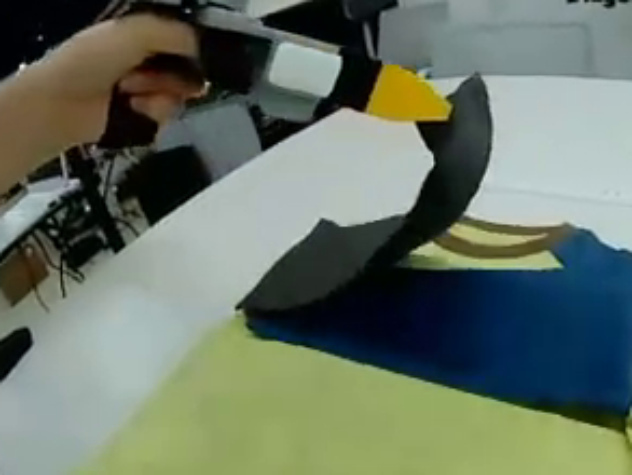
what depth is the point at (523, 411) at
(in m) 0.227
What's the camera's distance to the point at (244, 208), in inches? 26.2
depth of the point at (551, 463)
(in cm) 19.1
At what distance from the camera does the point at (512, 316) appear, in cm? 28.8
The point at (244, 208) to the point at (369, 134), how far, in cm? 28.2
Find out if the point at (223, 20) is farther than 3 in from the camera yes
